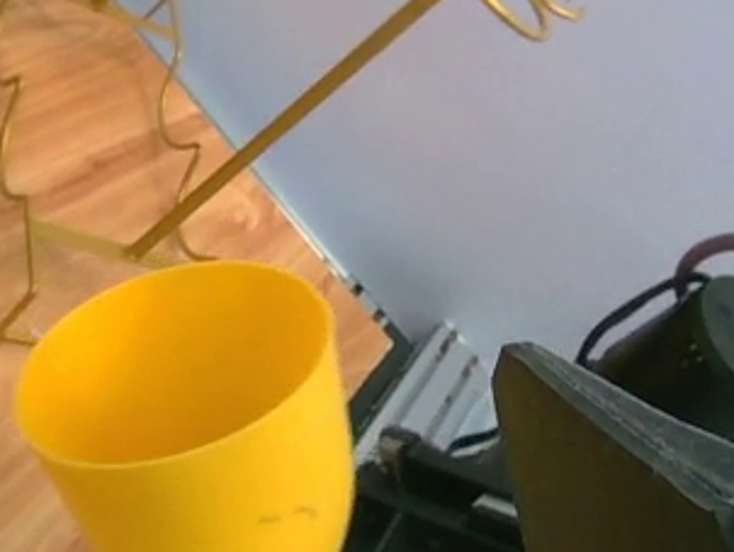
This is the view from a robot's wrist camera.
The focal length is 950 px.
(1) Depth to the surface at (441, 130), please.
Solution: It's 83 centimeters away.
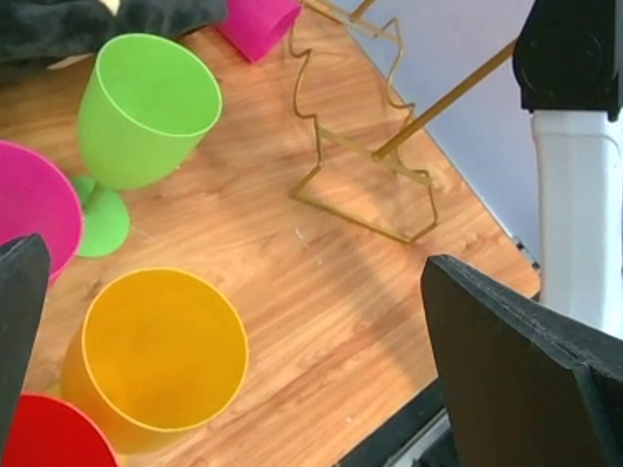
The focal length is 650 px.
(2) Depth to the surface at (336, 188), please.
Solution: It's 69 centimeters away.
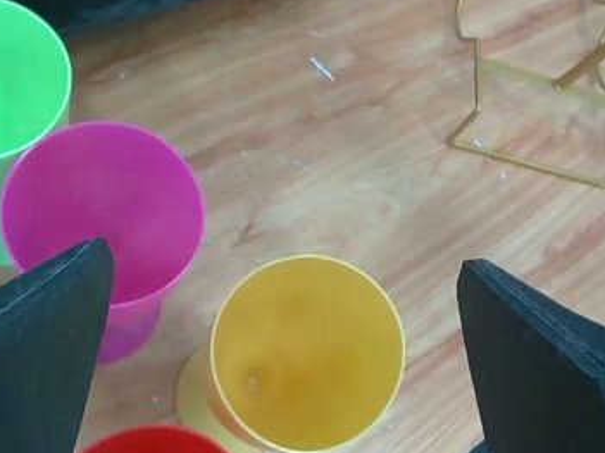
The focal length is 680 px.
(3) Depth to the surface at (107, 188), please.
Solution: It's 34 centimeters away.
